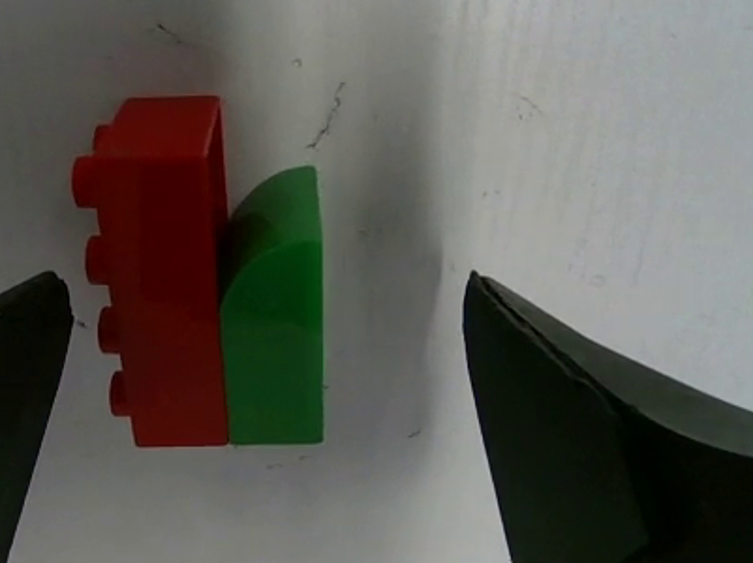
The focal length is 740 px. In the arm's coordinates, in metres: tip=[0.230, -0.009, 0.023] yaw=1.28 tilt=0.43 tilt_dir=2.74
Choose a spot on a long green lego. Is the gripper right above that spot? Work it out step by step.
Long green lego: at (271, 306)
Where the gripper would land: (264, 287)
Offset right in the picture: about 0.001 m
Offset up in the picture: about 0.007 m, after correcting for the viewing angle (in raw pixels, the point is below the landing spot)
Picture right, in the arm's axes = (cos(yaw), sin(yaw)) = (cos(1.28), sin(1.28)) = (0.287, 0.958)
Picture up, in the arm's axes = (-sin(yaw), cos(yaw)) = (-0.958, 0.287)
Move = offset right * picture right + offset up * picture up = 0.001 * (0.287, 0.958) + 0.007 * (-0.958, 0.287) = (-0.006, 0.003) m
Target = tip + move = (0.230, -0.009) + (-0.006, 0.003) = (0.224, -0.006) m
Distance to move = sqrt((-0.006)^2 + 0.003^2) = 0.007 m
Lined up (within 0.02 m)? 0.007 < 0.02, so yes
